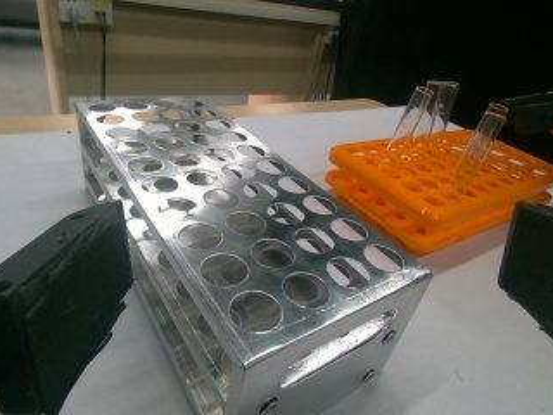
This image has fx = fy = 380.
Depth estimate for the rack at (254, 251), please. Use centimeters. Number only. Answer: 15.7
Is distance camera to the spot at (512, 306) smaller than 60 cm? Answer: yep
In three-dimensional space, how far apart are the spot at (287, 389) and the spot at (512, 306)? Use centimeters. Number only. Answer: 21.0
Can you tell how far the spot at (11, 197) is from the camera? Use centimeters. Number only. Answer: 27.8
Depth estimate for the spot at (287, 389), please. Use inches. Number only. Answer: 5.6
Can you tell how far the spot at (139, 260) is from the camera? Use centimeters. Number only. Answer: 19.2
